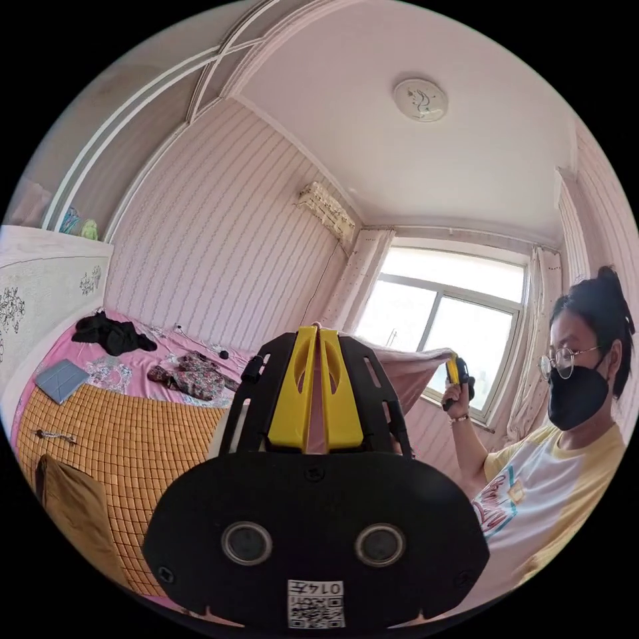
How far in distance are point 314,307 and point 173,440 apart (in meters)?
2.171

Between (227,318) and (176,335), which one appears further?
(227,318)

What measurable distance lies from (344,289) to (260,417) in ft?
8.298

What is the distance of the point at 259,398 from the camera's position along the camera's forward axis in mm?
73

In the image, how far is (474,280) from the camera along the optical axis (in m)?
1.757

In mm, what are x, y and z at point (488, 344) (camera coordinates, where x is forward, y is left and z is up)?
(1506, -1784, -196)

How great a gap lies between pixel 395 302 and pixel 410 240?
905mm

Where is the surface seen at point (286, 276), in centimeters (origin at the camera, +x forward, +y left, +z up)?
(206.5, 38.9, 56.1)

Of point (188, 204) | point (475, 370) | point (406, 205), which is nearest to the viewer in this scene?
point (188, 204)

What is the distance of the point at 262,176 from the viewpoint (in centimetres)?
145.0

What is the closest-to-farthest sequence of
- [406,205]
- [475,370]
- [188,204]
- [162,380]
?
[162,380] < [188,204] < [475,370] < [406,205]

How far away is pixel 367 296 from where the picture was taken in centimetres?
235.8

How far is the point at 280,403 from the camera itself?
0.072 meters

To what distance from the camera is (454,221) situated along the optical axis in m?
1.763

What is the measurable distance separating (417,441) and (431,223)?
2.556 m

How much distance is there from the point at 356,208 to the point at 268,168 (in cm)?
138.1

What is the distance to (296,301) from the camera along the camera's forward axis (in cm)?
227.6

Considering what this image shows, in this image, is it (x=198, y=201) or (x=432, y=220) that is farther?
(x=432, y=220)

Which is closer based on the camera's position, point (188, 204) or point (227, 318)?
point (188, 204)

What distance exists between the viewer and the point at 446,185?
4.343 feet

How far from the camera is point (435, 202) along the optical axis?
1637mm

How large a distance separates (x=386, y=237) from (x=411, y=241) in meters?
0.349

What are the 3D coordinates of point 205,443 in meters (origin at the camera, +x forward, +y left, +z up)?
(0.574, 0.460, -0.468)
